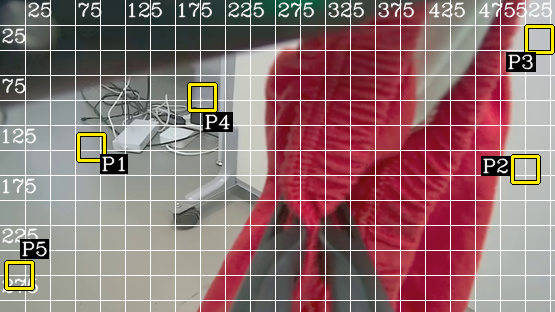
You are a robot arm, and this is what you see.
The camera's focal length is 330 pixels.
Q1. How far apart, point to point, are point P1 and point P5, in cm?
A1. About 55.4 centimetres apart.

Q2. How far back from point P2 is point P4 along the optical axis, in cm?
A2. 125.5 centimetres.

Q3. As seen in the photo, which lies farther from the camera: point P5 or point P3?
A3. Looks like point P5.

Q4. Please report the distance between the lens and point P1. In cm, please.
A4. The depth is 118.2 centimetres.

